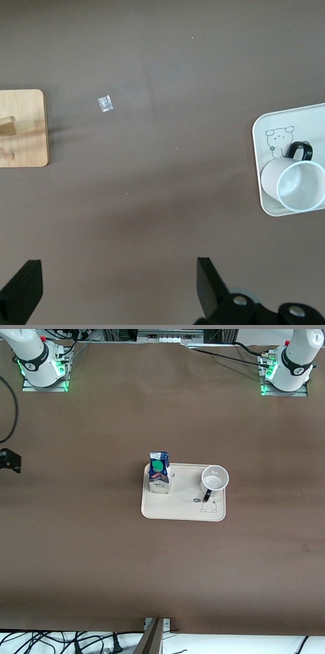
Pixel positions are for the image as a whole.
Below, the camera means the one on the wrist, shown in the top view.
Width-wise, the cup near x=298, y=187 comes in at nine centimetres.
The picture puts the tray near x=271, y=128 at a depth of fifty-three centimetres.
